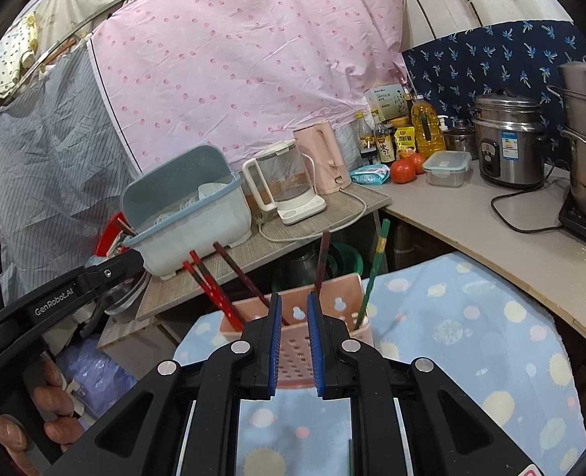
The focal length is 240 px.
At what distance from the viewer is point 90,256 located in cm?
74.0

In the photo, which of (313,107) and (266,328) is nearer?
(266,328)

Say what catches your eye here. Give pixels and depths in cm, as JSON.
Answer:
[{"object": "green chopstick", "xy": [375, 268], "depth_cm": 27.3}, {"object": "blue patterned cloth", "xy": [485, 330], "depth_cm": 26.1}]

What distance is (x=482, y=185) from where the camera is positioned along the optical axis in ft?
1.773

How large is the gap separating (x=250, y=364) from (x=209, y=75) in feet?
3.042

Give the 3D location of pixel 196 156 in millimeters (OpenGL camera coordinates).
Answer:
(-312, 266, -702)

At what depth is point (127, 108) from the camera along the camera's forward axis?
63.4cm

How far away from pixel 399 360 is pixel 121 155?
1.030m

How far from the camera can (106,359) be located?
0.683 m

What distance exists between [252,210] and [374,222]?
0.385m

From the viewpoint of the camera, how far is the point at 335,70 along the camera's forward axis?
0.830 metres

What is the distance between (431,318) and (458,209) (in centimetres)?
32.1

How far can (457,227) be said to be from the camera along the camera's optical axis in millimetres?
446

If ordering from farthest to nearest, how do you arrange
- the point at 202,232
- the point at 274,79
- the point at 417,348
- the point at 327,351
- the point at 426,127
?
the point at 274,79 > the point at 426,127 > the point at 202,232 > the point at 417,348 > the point at 327,351

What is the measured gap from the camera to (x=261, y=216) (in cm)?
77.7

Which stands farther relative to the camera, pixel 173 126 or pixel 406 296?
pixel 173 126

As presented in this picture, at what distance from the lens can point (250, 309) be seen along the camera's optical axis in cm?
32.6

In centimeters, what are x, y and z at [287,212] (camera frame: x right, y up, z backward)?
(-1.7, 7.5, -71.1)
